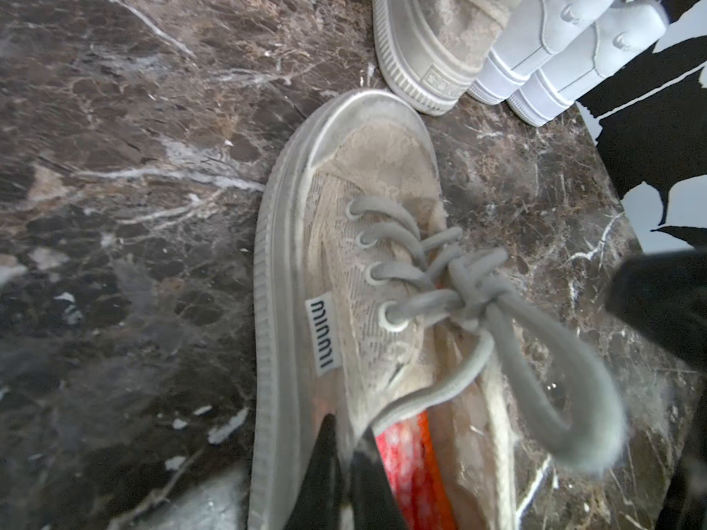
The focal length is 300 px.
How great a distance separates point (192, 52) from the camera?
0.16 m

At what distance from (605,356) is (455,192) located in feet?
0.74

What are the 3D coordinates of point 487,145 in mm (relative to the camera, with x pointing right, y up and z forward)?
(129, 109, 294)

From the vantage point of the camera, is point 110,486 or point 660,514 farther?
point 660,514

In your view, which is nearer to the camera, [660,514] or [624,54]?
[624,54]

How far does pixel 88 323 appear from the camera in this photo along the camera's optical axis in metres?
0.11

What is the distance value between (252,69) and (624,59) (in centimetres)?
32.4

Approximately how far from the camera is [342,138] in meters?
0.14

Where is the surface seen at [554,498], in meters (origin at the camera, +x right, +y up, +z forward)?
(0.143, -0.157, 0.225)

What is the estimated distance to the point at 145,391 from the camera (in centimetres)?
11.7

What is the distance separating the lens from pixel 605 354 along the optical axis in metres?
0.31

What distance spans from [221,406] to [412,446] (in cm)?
8.3

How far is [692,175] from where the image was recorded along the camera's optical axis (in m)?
0.44

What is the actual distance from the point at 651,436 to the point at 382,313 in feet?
1.30

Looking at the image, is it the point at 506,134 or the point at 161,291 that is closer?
the point at 161,291

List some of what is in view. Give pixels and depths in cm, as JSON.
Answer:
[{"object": "beige shoe", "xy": [336, 220], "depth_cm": 11.7}]

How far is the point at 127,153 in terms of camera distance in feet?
0.43

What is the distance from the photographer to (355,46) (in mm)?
231
